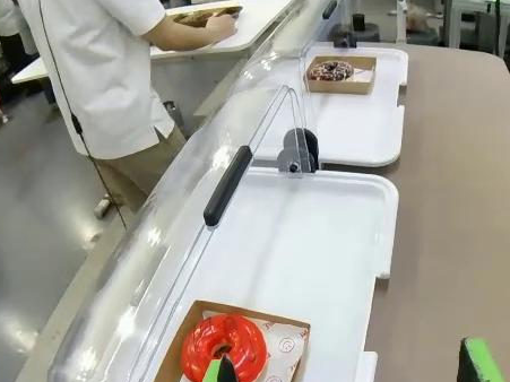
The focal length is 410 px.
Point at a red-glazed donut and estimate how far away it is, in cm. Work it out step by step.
Pixel: (232, 335)
Edges: (182, 348), (266, 352)
Span in pixels = √((266 - 182)² + (352 - 348)²) = 84 px
Actual span ≈ 8.9 cm
Depth = focal length · actual span / span in pixels = 410 · 8.9 / 84 = 43.4 cm
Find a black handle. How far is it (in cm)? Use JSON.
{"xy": [222, 197], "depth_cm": 35.2}
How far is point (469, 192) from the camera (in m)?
0.627
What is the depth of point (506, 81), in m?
0.904
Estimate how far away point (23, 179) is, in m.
2.128
